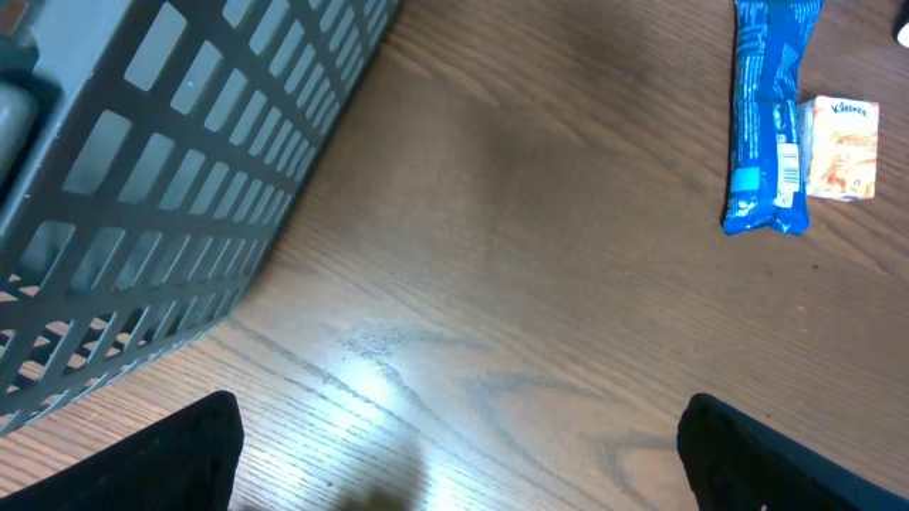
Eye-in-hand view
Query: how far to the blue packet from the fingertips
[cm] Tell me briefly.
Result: Around 35 cm, I'd say.
